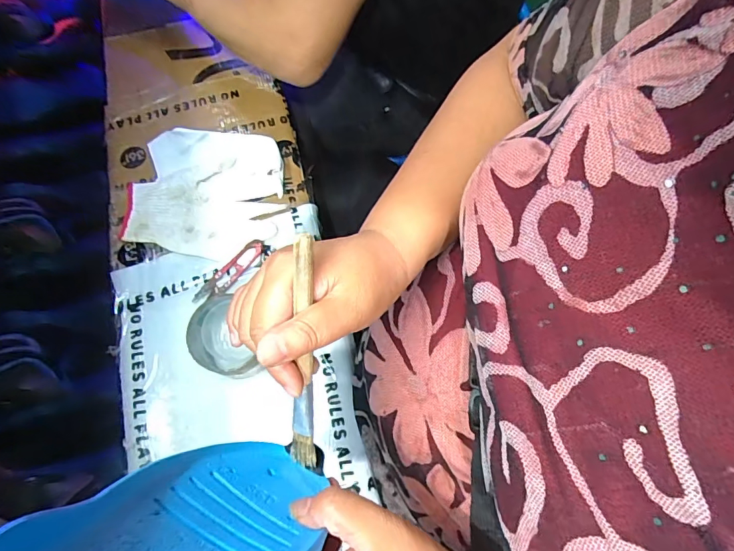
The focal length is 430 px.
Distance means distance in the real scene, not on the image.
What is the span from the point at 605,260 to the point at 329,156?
0.65 meters

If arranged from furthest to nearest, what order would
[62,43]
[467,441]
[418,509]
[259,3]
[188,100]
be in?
[62,43], [188,100], [259,3], [418,509], [467,441]

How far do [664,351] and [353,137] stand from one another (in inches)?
26.35

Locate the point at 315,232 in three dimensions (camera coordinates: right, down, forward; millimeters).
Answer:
(-64, -54, 539)

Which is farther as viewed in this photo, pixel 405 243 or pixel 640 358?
pixel 405 243

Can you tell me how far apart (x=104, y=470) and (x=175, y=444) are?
0.353 ft

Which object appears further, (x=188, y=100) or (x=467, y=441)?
(x=188, y=100)

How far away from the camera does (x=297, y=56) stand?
1.616ft

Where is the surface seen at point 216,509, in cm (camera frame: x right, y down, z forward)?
(-7.9, 12.2, 22.5)

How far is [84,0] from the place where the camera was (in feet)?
2.46

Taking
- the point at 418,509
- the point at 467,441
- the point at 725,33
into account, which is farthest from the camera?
the point at 418,509

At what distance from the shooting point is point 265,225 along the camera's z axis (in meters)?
0.54

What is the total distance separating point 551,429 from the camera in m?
0.19

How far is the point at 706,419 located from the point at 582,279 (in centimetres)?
6.7

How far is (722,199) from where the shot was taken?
16.2cm

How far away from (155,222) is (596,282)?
1.640ft

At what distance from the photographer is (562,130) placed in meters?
0.21

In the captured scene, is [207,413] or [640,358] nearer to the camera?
[640,358]

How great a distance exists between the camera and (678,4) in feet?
0.56

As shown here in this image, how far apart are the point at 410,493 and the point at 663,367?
229 millimetres

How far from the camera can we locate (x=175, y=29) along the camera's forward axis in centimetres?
64.7

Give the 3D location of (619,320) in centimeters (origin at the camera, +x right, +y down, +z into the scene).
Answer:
(10.5, 1.8, 17.8)

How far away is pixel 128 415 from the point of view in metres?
0.46
